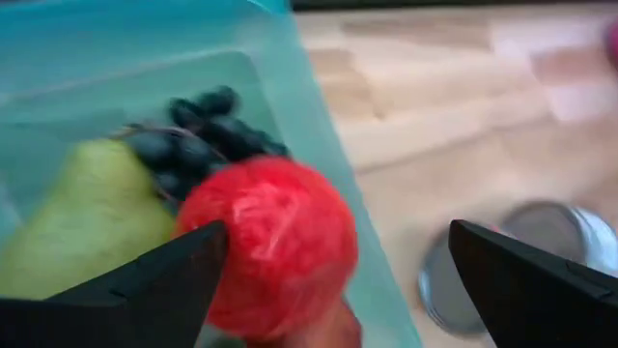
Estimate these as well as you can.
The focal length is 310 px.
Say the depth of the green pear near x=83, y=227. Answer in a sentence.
It's about 14.1 cm away.
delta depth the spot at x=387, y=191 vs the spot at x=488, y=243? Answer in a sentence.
The spot at x=387, y=191 is farther by 18.3 cm.
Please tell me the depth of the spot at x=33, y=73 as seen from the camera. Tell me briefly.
19.4 cm or so.
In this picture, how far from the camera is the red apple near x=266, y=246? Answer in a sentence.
That's 11.4 cm.
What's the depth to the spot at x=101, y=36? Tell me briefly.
About 20.9 cm.
